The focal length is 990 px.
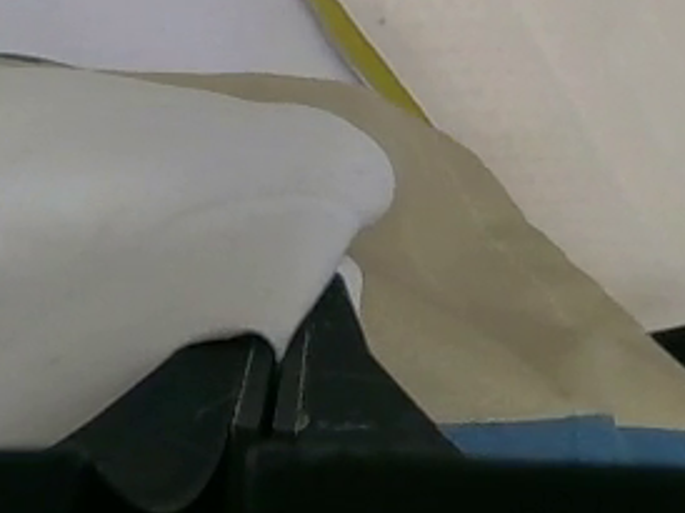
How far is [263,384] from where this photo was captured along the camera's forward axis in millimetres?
98

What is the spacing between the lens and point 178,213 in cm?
15.5

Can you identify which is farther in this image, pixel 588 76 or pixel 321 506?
pixel 588 76

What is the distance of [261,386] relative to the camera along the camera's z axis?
0.097 meters

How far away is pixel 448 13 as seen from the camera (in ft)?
2.011

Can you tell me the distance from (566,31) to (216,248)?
56.7 centimetres

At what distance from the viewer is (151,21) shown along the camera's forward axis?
0.600m

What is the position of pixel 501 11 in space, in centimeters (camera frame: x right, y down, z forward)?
(10.4, -16.0, 63.4)

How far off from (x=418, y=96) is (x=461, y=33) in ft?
0.159

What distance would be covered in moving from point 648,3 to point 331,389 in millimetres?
686

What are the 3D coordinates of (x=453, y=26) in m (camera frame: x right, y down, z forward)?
(0.070, -0.146, 0.614)

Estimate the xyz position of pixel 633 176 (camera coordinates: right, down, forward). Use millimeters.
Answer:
(199, -55, 672)

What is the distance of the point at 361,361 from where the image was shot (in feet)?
0.344

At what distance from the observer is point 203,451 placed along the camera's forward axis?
0.263ft

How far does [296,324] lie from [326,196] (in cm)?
4.1

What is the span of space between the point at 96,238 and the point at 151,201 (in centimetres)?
1.0

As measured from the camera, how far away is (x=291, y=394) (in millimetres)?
95

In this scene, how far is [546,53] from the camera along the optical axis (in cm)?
65.1

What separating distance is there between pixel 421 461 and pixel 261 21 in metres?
0.627
